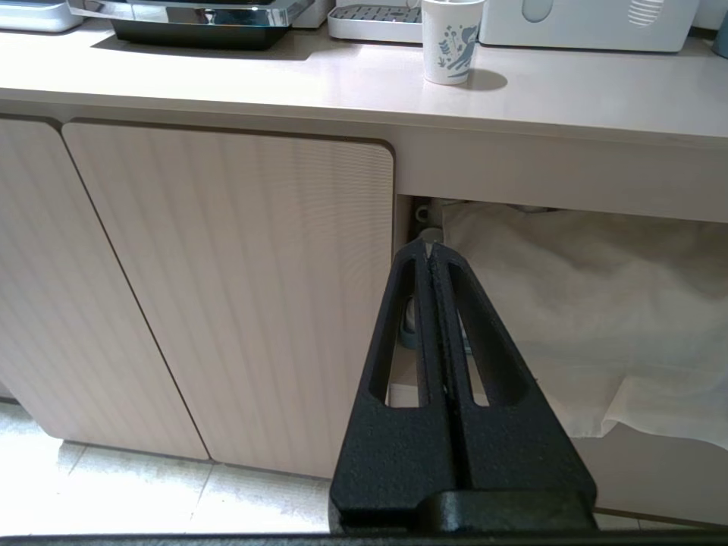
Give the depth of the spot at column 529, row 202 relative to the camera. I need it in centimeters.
~58.3 centimeters.
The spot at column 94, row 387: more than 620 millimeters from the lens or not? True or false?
True.
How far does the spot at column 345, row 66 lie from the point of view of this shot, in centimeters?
~63.4 centimeters.
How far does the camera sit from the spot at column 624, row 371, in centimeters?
~82.3 centimeters.
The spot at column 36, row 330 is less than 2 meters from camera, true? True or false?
True.
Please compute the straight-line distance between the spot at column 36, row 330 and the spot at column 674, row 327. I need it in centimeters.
~109.4 centimeters.
